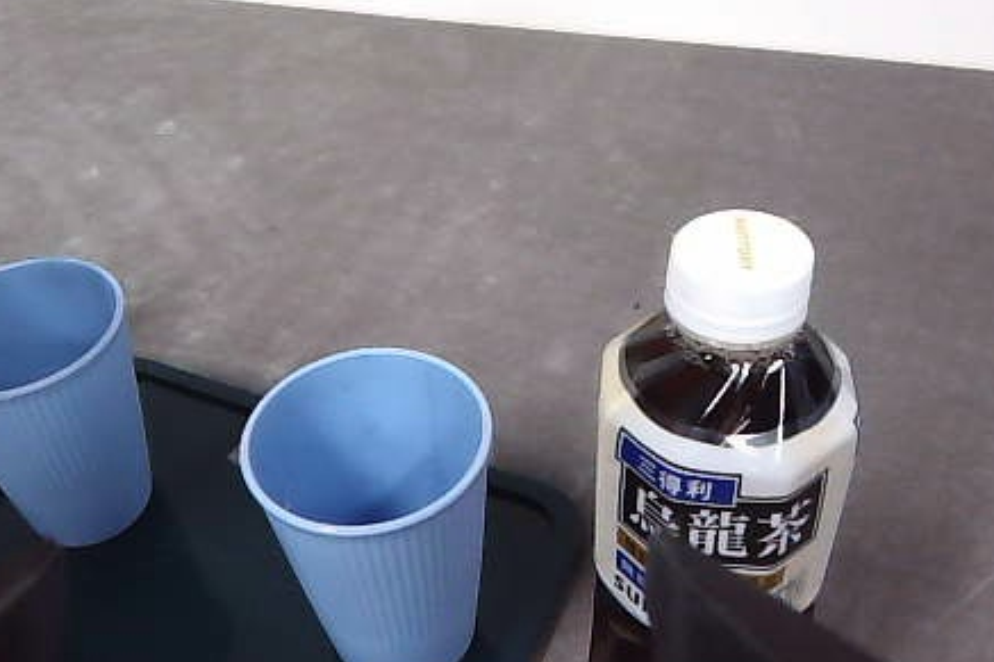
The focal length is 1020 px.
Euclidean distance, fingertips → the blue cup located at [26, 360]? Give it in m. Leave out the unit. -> 0.35
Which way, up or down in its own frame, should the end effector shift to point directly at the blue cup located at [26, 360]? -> down
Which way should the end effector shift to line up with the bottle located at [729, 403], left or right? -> right
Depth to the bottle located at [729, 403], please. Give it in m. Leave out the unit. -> 0.24
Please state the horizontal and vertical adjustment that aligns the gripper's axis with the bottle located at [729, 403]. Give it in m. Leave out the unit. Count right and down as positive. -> (0.09, 0.03)
